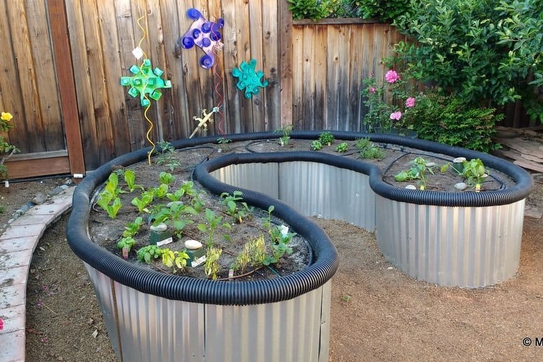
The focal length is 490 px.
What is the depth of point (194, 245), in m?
2.34
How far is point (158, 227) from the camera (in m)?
2.51
